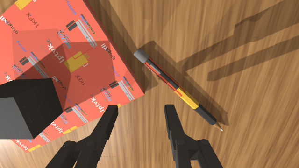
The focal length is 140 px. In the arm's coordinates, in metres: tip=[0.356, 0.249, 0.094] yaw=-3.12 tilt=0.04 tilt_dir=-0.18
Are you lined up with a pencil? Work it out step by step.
Pencil: at (175, 87)
Where the gripper would land: (143, 95)
Offset right in the image ≈ 0.036 m
Offset up in the image ≈ 0.015 m
Image right, in the arm's axes = (cos(yaw), sin(yaw)) = (cos(-3.12), sin(-3.12)) = (-1.000, -0.022)
Image up, in the arm's axes = (-sin(yaw), cos(yaw)) = (0.022, -1.000)
Move = offset right * image right + offset up * image up = 0.036 * (-1.000, -0.022) + 0.015 * (0.022, -1.000) = (-0.036, -0.016) m
New position = tip + move = (0.356, 0.249) + (-0.036, -0.016) = (0.320, 0.233) m
Length of the move = sqrt((-0.036)^2 + (-0.016)^2) = 0.039 m
Lined up (within 0.02 m)? 0.039 >= 0.02, so no
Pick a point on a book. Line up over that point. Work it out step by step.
Book: at (66, 59)
Where the gripper would land: (143, 95)
Offset right in the image ≈ -0.079 m
Offset up in the image ≈ 0.047 m
Image right, in the arm's axes = (cos(yaw), sin(yaw)) = (cos(-3.12), sin(-3.12)) = (-1.000, -0.022)
Image up, in the arm's axes = (-sin(yaw), cos(yaw)) = (0.022, -1.000)
Move = offset right * image right + offset up * image up = -0.079 * (-1.000, -0.022) + 0.047 * (0.022, -1.000) = (0.080, -0.045) m
New position = tip + move = (0.356, 0.249) + (0.080, -0.045) = (0.436, 0.204) m
Length of the move = sqrt(0.080^2 + (-0.045)^2) = 0.092 m
Already lined up (within 0.02 m)? 0.092 >= 0.02, so no
